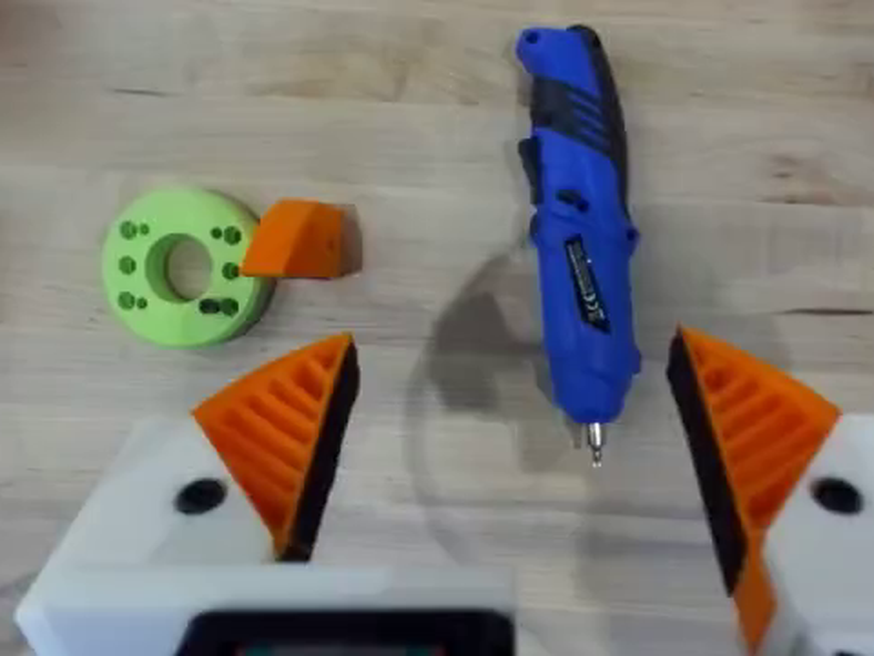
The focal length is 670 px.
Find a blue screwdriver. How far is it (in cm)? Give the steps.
Position in the image: (585, 235)
Opposite edges: (538, 250), (637, 237)
Size in the image = √((637 − 538)² + (250 − 237)²) = 100 px
Real size ≈ 5.4 cm
Depth = focal length × real size / size in the image = 670 × 5.4 / 100 = 36.2 cm
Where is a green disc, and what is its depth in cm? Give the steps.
Position in the image: (175, 215)
Opposite edges: (169, 190), (197, 346)
Size in the image = √((197 − 169)² + (346 − 190)²) = 158 px
Real size ≈ 8.6 cm
Depth = focal length × real size / size in the image = 670 × 8.6 / 158 = 36.5 cm
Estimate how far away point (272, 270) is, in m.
0.290
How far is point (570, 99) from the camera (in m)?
0.333
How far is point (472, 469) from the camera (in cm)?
38.2
